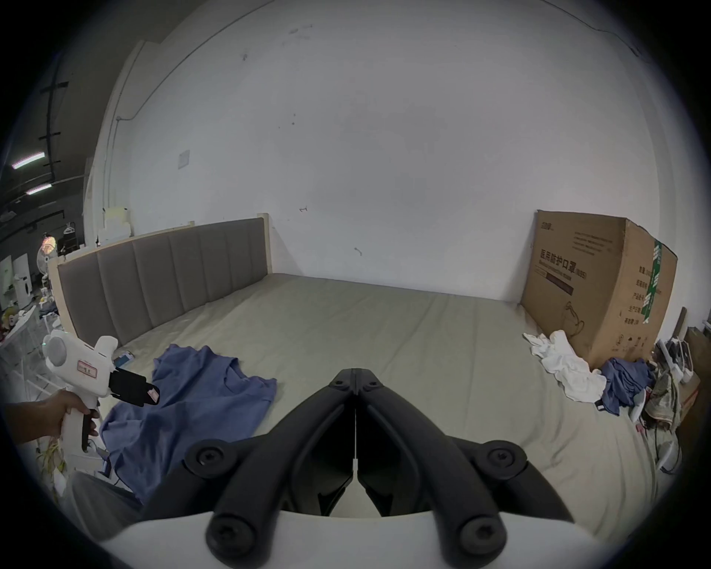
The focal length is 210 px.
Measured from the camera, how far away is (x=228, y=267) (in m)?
0.950

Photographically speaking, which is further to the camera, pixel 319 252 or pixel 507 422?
pixel 319 252

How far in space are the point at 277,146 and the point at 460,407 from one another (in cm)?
147.8

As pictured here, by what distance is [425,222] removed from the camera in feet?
3.177

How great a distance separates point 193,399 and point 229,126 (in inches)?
67.74

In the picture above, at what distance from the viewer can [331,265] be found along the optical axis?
119.4 cm

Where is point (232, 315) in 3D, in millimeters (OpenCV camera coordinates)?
(-482, 116, 730)

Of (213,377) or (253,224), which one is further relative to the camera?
(253,224)

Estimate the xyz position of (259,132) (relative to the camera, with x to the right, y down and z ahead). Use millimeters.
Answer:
(-626, -996, 1048)

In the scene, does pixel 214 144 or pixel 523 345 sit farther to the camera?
pixel 214 144

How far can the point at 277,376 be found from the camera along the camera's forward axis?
45.9 centimetres

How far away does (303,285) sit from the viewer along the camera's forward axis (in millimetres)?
1075

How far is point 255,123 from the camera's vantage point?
1.032 m

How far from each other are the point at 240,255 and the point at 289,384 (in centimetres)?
84.1

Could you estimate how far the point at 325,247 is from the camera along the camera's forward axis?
3.843ft

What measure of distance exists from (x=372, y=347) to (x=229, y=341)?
446mm

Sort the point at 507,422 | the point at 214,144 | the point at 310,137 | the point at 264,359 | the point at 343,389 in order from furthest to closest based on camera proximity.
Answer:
the point at 214,144, the point at 310,137, the point at 264,359, the point at 507,422, the point at 343,389

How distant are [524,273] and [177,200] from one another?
2804 mm

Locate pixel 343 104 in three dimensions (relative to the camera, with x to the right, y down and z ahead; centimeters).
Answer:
(-6.2, -97.8, 86.6)

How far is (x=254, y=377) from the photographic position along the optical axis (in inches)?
16.66

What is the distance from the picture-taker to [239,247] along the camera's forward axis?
3.316 feet

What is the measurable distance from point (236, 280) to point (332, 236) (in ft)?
1.890

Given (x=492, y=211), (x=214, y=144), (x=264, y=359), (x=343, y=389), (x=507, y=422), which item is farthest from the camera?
(x=214, y=144)
